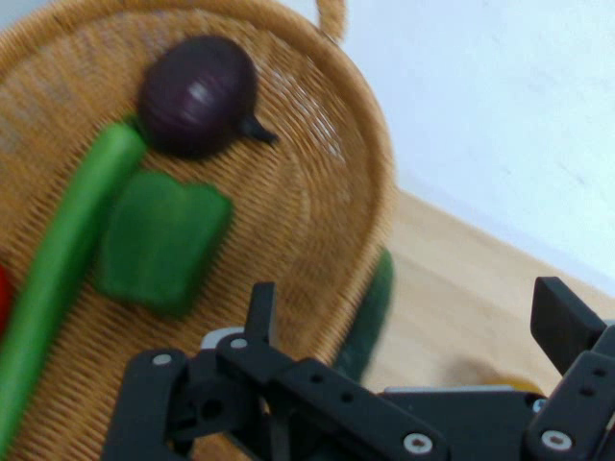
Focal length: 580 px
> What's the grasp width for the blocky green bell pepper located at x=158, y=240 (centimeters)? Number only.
5.8
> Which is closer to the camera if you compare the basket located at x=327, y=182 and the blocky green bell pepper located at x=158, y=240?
blocky green bell pepper
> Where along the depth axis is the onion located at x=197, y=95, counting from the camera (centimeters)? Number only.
33.4
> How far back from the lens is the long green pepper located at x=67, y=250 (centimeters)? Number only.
34.6
